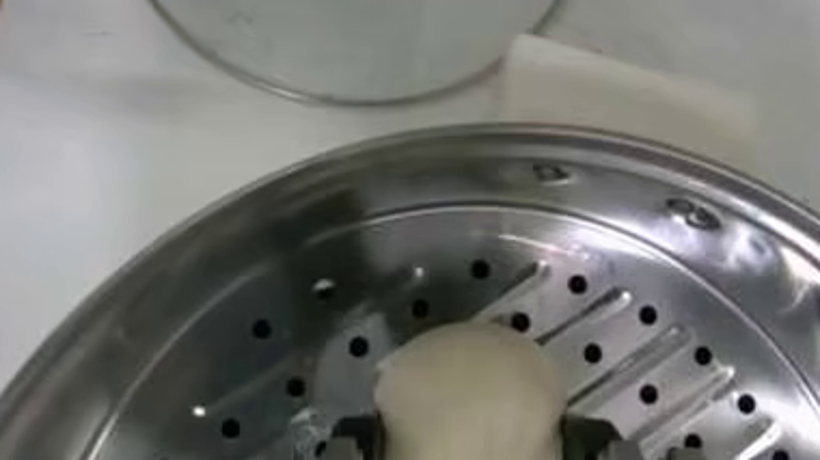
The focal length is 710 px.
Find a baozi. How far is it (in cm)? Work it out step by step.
Pixel: (469, 420)
Endpoints: (378, 408), (564, 408)
Size in pixels = 564 - 378 = 186 px
Physical size ≈ 6.1 cm
Depth = focal length · physical size / size in pixels = 710 · 6.1 / 186 = 23.3 cm
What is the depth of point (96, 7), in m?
0.40
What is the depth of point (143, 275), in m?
0.16
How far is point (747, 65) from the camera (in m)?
0.43
